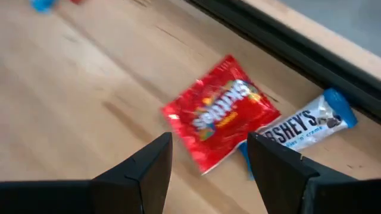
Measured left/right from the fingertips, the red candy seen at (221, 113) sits 1.3 centimeters to the right.
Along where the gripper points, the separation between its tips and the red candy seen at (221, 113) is 6.1 centimeters.
